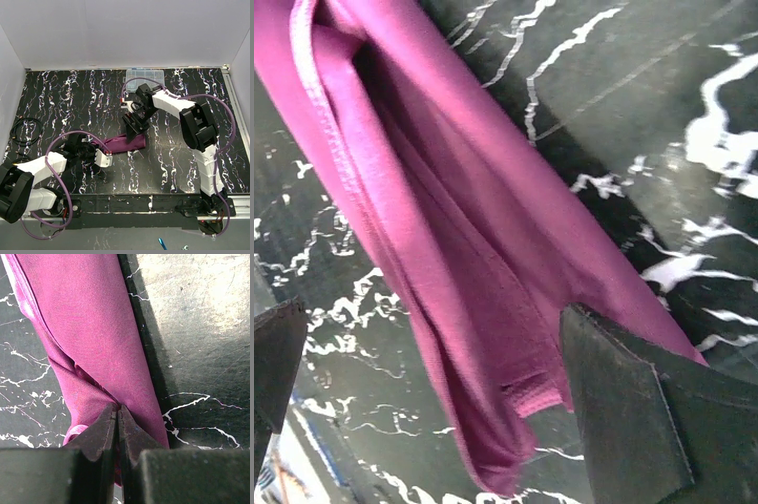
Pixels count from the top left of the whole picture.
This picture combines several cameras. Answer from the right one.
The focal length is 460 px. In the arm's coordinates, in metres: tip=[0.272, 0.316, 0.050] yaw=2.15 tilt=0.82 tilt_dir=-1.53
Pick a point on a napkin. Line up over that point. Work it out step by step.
Napkin: pixel (428, 189)
Where the gripper would land: (430, 310)
Offset right in the picture ~ -0.023 m
Offset up in the picture ~ 0.029 m
Picture right, in the arm's axes = (cos(yaw), sin(yaw)) = (cos(2.15), sin(2.15)) = (-0.547, 0.837)
Picture up, in the arm's axes = (-sin(yaw), cos(yaw)) = (-0.837, -0.547)
Move = offset right * picture right + offset up * picture up = -0.023 * (-0.547, 0.837) + 0.029 * (-0.837, -0.547) = (-0.012, -0.035) m
Target = tip + move = (0.272, 0.316) + (-0.012, -0.035) = (0.260, 0.281) m
Length of the move = sqrt((-0.012)**2 + (-0.035)**2) = 0.037 m
Lined up to begin with (within 0.02 m)? 0.037 >= 0.02, so no
